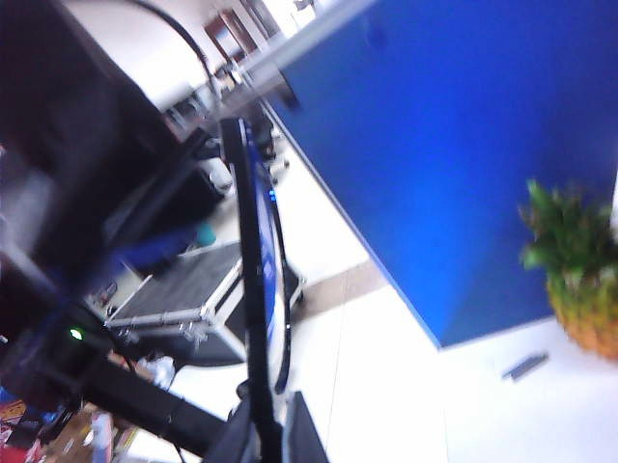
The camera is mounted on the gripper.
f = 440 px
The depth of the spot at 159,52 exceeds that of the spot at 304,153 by 4095 millimetres.
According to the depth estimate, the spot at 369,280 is 2088 millimetres from the camera.
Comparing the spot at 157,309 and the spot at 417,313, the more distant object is the spot at 157,309.
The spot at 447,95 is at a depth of 439 millimetres.
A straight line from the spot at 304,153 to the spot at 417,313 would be 270 millimetres long.
